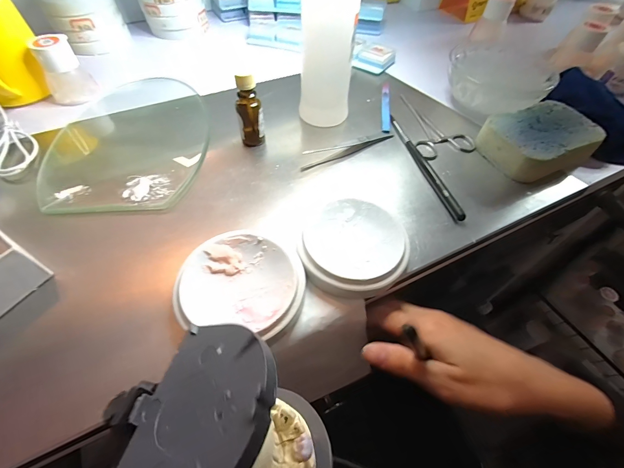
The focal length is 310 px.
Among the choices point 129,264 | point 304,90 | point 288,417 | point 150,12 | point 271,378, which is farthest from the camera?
point 150,12

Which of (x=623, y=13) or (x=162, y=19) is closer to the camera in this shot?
(x=162, y=19)

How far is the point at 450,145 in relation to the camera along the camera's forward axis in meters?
0.36

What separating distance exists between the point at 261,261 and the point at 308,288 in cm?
4.2

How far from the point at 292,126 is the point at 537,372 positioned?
328 mm

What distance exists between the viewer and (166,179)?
0.982 feet

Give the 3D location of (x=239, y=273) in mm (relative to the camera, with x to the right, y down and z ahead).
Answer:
(-55, 30, 236)

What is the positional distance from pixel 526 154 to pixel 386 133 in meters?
0.14

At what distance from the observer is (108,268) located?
0.26 meters

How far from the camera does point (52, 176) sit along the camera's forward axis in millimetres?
301

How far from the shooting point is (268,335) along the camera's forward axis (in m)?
0.20

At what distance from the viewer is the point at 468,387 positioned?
19.8 cm

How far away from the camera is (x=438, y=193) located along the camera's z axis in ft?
1.00

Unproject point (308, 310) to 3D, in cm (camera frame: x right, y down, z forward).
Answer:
(-0.3, 5.7, 23.1)

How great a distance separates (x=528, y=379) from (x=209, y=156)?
13.06 inches

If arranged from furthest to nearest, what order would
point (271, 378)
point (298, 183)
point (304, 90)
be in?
point (304, 90) > point (298, 183) > point (271, 378)

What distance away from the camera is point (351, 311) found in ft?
0.78

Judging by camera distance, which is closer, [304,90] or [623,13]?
[304,90]

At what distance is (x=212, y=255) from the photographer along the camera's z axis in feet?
0.77

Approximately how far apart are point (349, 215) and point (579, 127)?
28.6 centimetres

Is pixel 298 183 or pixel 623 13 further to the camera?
pixel 623 13

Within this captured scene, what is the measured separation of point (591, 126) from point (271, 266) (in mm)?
376

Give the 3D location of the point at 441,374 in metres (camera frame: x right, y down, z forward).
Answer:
(0.085, 0.092, 0.204)
